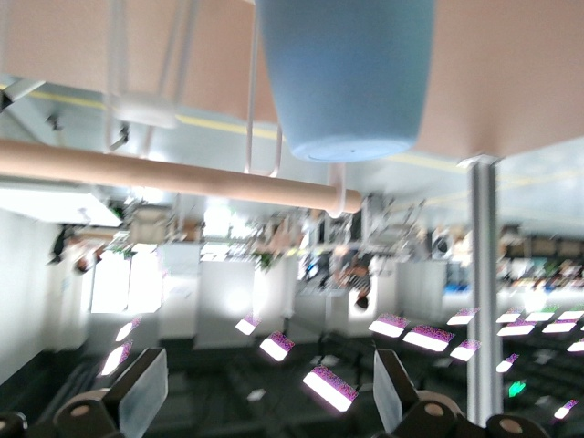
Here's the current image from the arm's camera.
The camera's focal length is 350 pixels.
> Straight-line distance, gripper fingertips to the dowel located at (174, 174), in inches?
3.8 in
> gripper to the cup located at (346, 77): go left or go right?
right
